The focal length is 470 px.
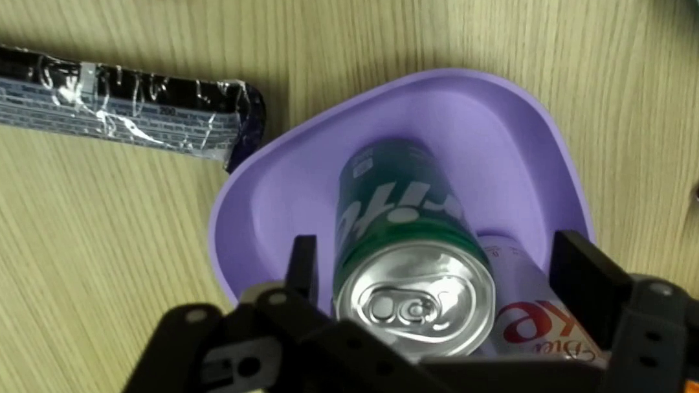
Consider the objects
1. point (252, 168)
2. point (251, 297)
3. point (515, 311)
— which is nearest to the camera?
point (251, 297)

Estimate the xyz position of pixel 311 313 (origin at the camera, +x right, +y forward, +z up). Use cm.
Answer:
(-0.9, 10.9, -2.7)

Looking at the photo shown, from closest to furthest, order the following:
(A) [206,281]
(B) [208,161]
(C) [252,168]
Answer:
(C) [252,168] < (B) [208,161] < (A) [206,281]

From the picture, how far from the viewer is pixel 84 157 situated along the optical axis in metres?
0.244

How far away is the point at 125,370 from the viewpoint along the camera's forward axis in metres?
0.306

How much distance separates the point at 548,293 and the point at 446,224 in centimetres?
9.1

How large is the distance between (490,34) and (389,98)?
56 mm

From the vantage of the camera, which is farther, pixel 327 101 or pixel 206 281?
pixel 206 281

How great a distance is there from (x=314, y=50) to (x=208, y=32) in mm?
50

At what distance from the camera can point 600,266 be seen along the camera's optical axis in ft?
0.431

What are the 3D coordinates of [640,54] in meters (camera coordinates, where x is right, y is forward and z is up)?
(0.143, 0.233, 0.070)

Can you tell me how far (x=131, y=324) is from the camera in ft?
0.953

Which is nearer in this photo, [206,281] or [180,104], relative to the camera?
[180,104]

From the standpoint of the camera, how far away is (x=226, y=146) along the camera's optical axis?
227 millimetres

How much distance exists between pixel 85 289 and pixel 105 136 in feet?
0.364

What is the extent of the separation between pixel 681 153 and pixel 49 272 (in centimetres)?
36.0

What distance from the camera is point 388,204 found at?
0.169 m

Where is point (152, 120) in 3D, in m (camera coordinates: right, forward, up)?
(-0.090, 0.216, 0.035)

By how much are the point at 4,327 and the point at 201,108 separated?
19.9 cm

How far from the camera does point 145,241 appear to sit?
266 mm

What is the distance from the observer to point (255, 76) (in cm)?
23.1

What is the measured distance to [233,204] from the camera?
240 mm

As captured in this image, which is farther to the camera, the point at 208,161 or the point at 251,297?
the point at 208,161
